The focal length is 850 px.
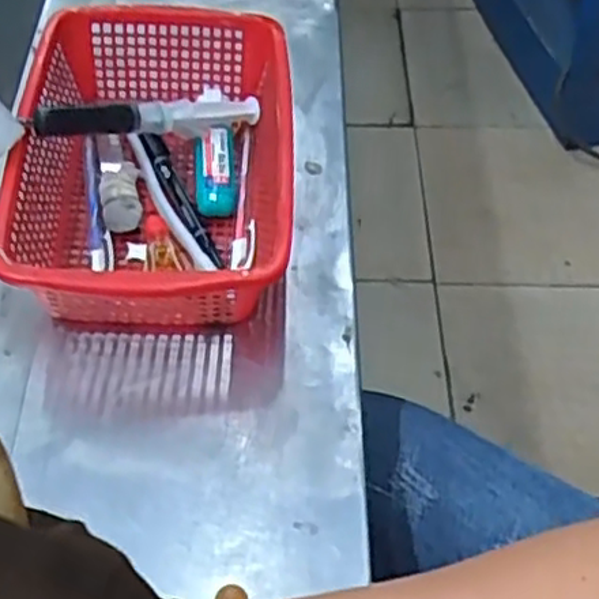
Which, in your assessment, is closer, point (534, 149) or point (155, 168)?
point (155, 168)

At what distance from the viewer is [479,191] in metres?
1.606

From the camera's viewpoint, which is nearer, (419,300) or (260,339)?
(260,339)

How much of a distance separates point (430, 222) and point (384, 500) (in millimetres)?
1121

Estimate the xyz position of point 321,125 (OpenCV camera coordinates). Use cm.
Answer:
(1.5, -11.6, 56.9)

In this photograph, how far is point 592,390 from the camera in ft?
4.513

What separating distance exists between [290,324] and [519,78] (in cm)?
143.7

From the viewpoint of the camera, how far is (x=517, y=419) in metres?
1.354

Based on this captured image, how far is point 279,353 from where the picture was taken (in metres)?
0.460

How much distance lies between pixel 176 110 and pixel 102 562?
295mm

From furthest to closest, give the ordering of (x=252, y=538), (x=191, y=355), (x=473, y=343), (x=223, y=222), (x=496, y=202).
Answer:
1. (x=496, y=202)
2. (x=473, y=343)
3. (x=223, y=222)
4. (x=191, y=355)
5. (x=252, y=538)

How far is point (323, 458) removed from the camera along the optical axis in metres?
0.426

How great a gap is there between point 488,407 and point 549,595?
1106 mm

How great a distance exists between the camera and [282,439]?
0.430 metres

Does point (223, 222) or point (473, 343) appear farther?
point (473, 343)

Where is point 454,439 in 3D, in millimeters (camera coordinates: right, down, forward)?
(90, 81, 507)

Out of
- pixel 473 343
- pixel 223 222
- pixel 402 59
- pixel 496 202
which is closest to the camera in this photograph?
pixel 223 222

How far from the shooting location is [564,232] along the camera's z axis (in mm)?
1539

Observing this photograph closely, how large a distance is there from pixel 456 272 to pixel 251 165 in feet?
3.273

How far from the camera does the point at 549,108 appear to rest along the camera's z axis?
1.689 metres

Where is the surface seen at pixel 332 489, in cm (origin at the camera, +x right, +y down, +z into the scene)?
(1.6, 9.2, 41.6)

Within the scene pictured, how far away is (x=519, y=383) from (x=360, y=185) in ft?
1.565

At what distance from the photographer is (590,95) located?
1625mm
